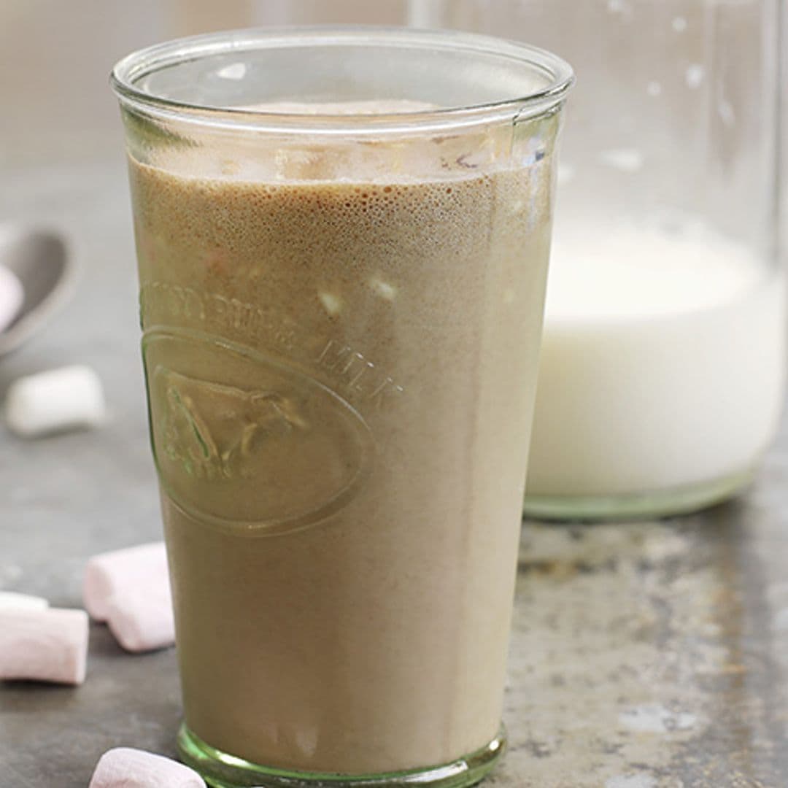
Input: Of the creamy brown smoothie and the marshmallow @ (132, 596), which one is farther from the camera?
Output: the marshmallow
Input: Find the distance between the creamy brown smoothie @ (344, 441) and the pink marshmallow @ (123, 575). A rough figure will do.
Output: around 114 millimeters
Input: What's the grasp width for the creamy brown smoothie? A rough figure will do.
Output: around 64 millimeters
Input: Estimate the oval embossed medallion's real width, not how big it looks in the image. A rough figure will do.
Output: around 41 millimeters
